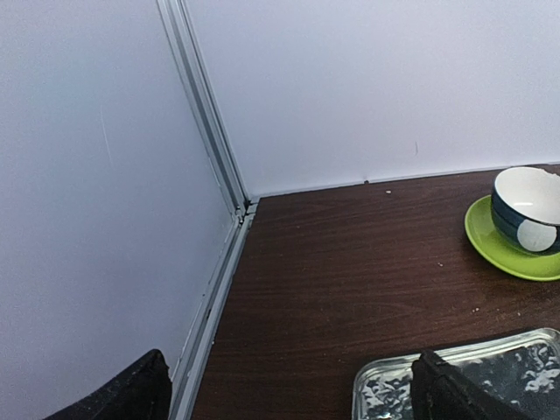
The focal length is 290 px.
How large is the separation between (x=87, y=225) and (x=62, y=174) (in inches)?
1.86

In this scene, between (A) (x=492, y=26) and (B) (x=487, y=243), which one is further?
(A) (x=492, y=26)

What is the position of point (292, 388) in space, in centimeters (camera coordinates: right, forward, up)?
(0.4, 21.5, -13.9)

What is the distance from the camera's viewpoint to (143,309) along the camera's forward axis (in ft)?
0.838

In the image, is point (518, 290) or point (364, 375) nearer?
point (364, 375)

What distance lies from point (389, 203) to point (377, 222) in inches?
1.87

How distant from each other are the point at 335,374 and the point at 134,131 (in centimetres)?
30.8

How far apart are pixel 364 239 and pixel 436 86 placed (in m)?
0.264

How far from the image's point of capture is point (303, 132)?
1.478 feet

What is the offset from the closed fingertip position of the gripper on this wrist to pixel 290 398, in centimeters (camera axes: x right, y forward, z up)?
(0.2, 11.4, -9.1)

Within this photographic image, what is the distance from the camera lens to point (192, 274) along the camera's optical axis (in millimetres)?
358

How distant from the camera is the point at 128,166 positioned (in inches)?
10.48

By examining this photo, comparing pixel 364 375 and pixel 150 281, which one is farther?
pixel 150 281

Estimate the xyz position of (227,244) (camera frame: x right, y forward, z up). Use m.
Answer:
(-0.089, 0.427, -0.038)

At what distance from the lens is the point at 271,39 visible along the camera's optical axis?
375 millimetres

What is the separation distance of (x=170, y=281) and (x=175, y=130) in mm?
198

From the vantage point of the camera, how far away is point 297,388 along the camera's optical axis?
214mm

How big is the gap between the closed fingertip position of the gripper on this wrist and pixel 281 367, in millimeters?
159

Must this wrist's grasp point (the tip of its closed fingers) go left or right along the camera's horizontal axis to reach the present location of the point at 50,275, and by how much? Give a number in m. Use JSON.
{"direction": "left", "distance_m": 0.170}

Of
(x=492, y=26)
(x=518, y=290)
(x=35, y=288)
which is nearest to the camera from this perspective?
(x=35, y=288)

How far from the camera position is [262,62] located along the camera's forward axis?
1.297 feet

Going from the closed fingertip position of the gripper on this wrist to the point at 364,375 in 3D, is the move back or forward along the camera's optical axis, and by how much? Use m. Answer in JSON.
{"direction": "forward", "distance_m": 0.109}

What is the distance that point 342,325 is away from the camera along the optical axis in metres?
0.255

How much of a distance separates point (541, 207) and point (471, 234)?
109mm

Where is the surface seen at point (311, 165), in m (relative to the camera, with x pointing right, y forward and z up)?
(0.039, 0.481, 0.088)

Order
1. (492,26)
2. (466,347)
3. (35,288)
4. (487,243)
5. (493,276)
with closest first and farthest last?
(35,288), (466,347), (493,276), (487,243), (492,26)

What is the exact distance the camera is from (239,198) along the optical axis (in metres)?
0.511
